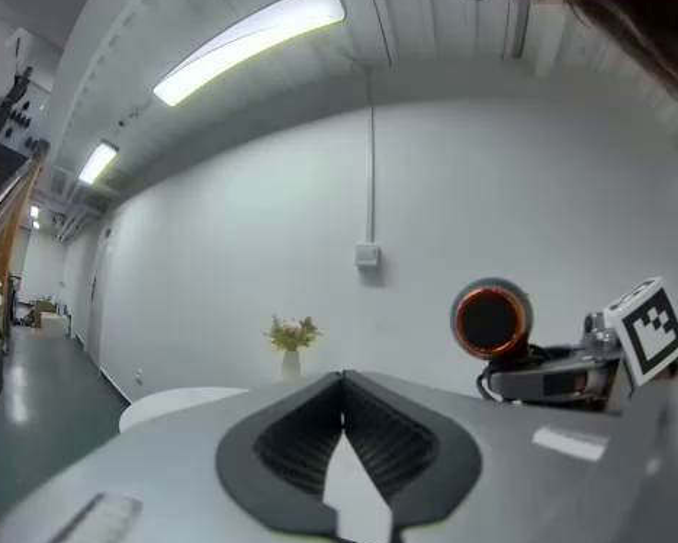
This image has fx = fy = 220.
Checking: how far is point (327, 266) from my camera right now (cm)?
Answer:
89cm
Estimate the distance between the camera and point (147, 211). (in cm)
Answer:
171cm
From where the camera sits, does point (352, 73) lie nearer than point (179, 180)? Answer yes or no.
Answer:
yes
Please estimate how far point (208, 93) lies from point (327, 266). (in cm)
Answer:
165cm
More than 77cm between the camera and point (208, 93)? Answer yes or no.
Answer:
yes
How far into the scene is point (295, 100), counting from the camera (cm)?
Answer:
123cm
